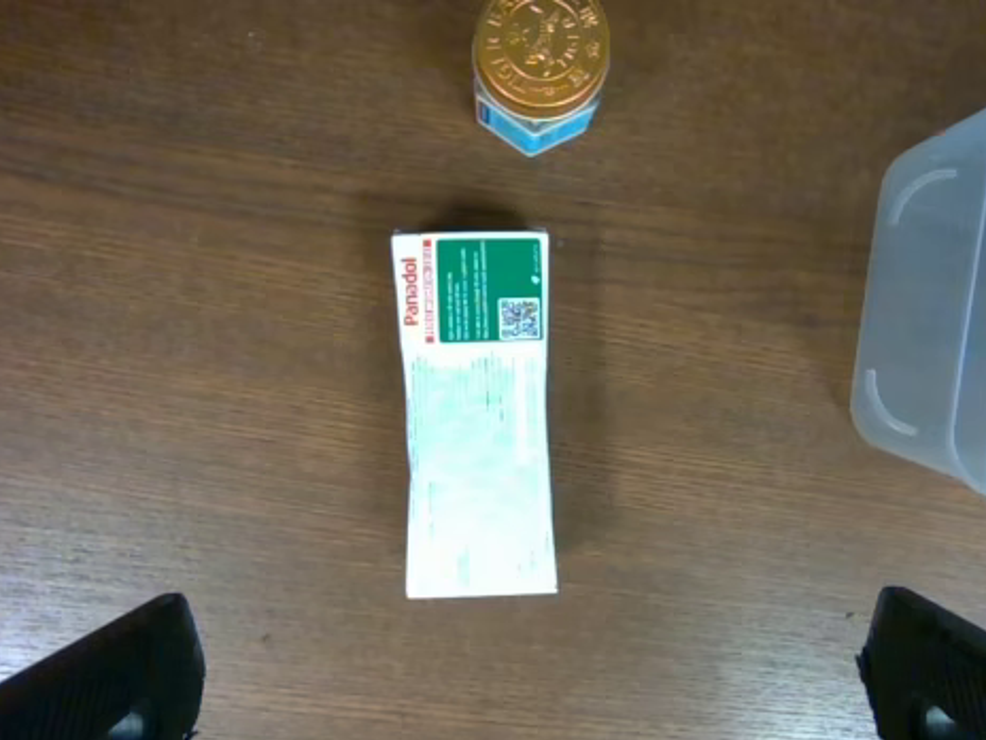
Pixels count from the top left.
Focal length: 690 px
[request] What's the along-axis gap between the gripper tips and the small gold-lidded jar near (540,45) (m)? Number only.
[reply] 0.151
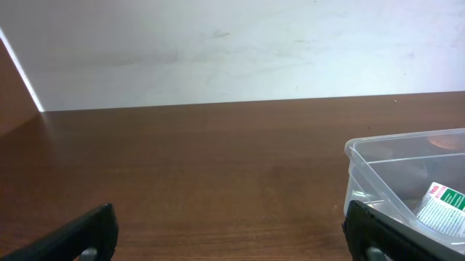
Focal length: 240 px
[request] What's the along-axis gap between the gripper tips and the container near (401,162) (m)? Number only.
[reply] 0.175
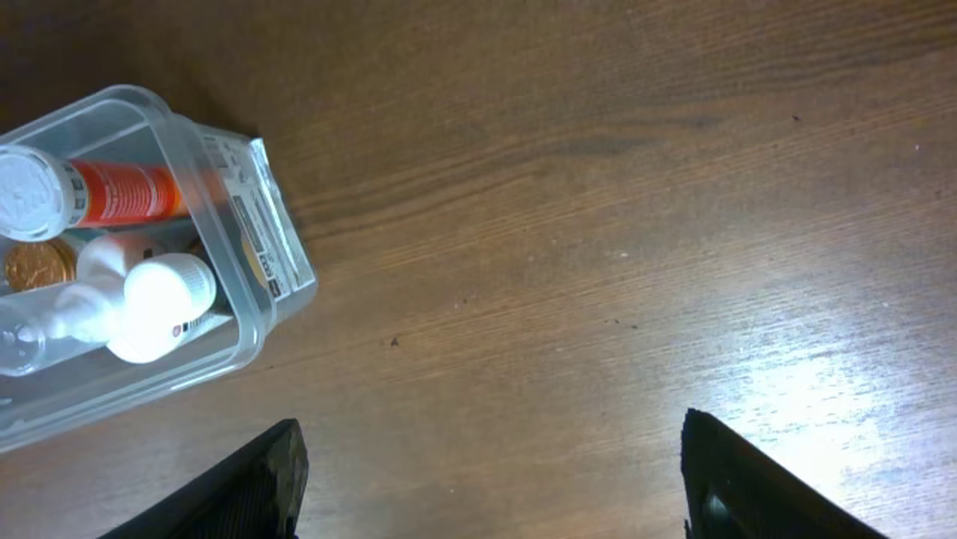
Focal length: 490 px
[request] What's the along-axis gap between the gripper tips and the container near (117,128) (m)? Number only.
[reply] 0.155
